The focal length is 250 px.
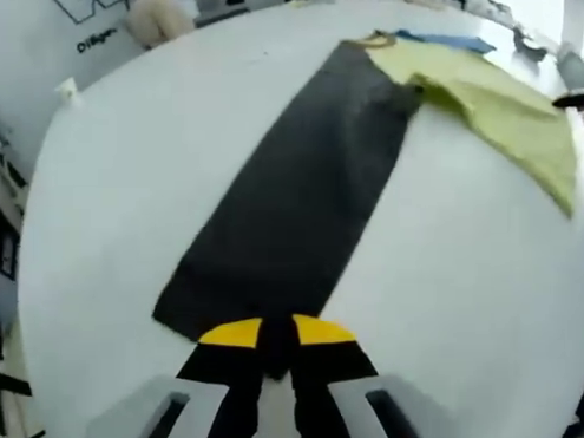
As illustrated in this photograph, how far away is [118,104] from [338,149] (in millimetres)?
428

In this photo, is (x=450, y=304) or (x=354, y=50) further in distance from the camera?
(x=354, y=50)

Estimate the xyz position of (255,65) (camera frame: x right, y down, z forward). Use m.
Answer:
(-0.054, -0.241, 0.340)

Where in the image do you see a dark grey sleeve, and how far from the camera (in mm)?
(297,196), 176 mm

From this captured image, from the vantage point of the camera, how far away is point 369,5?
73.4 centimetres

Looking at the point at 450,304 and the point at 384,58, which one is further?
the point at 384,58

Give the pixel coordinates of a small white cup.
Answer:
[67, 93]

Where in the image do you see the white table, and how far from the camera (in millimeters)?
(126,184), 211 millimeters

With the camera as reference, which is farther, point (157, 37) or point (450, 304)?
point (157, 37)

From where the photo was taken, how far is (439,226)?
0.497 feet

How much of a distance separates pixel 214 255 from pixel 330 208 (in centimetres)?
8.3

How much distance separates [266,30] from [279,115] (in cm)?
45.4

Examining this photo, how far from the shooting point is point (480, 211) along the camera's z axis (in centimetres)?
15.3

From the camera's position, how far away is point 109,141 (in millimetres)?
274

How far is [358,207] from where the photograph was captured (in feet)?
0.54

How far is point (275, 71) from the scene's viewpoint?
31.4 centimetres

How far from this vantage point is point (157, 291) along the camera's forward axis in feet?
0.47

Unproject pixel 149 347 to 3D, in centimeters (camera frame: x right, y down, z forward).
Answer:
(-8.6, 8.1, 12.2)

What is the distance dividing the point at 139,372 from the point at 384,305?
0.15m

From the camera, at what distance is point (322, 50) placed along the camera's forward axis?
0.36 metres
